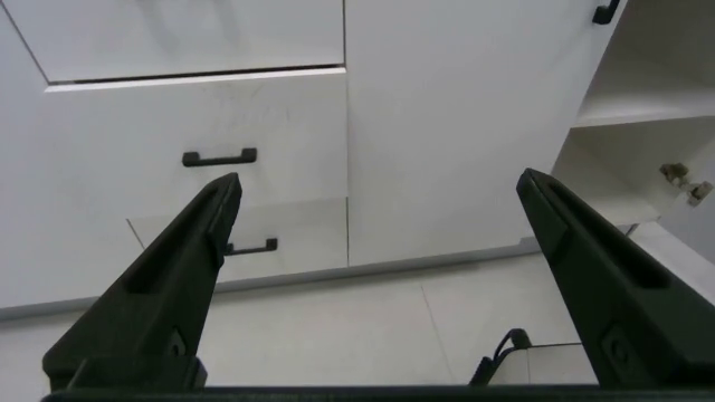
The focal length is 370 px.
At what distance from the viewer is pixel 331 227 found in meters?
0.69

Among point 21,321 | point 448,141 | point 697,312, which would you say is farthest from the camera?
point 21,321

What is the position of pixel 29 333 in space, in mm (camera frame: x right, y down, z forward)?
(-676, 264, 759)

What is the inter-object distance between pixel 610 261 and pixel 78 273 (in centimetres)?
80.8

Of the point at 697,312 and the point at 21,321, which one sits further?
the point at 21,321

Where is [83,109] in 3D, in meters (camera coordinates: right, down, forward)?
(-0.352, -0.125, 0.472)

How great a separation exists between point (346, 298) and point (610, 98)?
0.68 metres

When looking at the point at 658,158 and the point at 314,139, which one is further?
the point at 658,158

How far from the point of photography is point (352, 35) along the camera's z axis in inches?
18.71

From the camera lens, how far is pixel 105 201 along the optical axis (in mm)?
567

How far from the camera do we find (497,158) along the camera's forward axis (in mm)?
648

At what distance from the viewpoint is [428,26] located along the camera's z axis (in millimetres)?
482

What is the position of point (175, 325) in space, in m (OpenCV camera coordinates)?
(-0.040, 0.027, 0.082)

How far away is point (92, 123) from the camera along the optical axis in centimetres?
48.5

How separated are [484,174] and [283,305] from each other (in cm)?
50.9

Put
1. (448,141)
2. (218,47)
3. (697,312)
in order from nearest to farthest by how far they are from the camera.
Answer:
1. (697,312)
2. (218,47)
3. (448,141)

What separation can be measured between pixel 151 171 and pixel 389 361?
21.92 inches

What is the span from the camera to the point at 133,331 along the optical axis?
0.07 m

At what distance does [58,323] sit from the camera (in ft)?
2.55

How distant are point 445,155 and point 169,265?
580mm

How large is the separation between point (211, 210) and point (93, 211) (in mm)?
598

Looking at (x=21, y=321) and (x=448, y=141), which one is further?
(x=21, y=321)

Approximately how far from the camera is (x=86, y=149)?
1.663 ft
